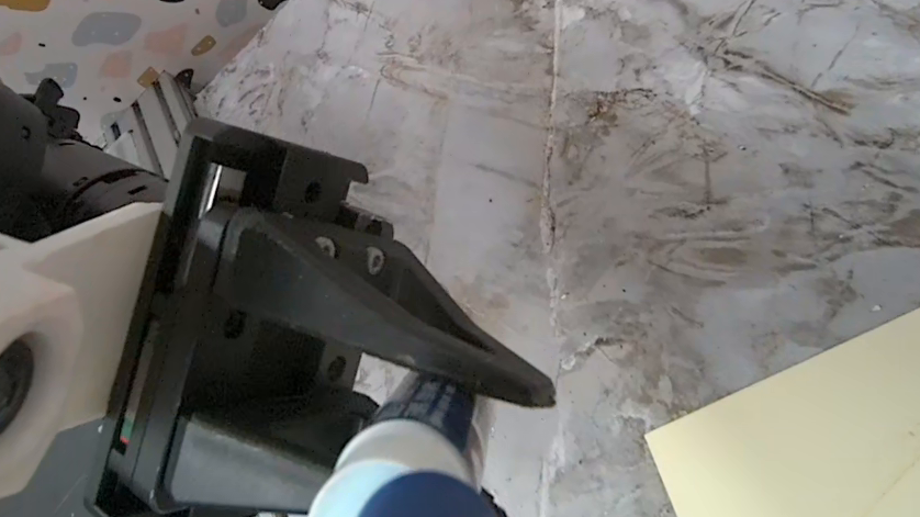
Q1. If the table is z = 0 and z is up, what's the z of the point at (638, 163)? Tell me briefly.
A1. It's 0 mm up.

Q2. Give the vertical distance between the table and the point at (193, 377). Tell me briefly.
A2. Its height is 262 mm.

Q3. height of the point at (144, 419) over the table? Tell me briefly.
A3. Its height is 262 mm.

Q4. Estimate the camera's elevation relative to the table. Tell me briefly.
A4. It's 390 mm up.

